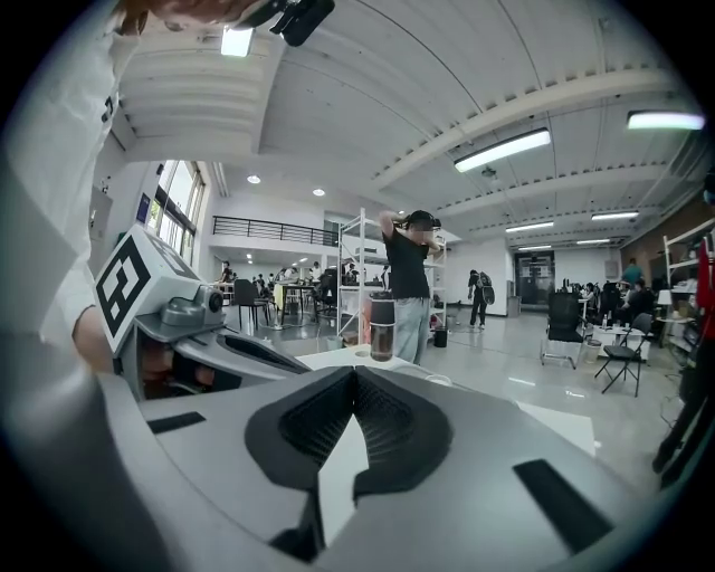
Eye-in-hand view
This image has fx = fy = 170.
Please determine how far apart the spot at 495,155 and the spot at 450,153 are. Use feet. Return JSON.
Answer:
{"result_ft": 2.5}
please estimate depth for the spot at 450,153
Use feet. Return JSON.
Answer:
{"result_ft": 6.3}
Determine whether the spot at 440,327 is located at a distance greater than 5 ft from the camera. Return JSON.
Answer:
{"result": true}
how far the spot at 440,327 from the spot at 359,353
Use feet. Return JSON.
Answer:
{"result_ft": 9.0}
Is the spot at 401,174 or the spot at 416,223 the nearer one? Return JSON.
Answer:
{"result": "spot at 416,223"}
Is the spot at 359,353 in front of the spot at 495,155, as seen from the camera? Return JSON.
Answer:
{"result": true}
Is the spot at 393,311 at less than 4 ft from the camera? Return JSON.
Answer:
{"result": true}
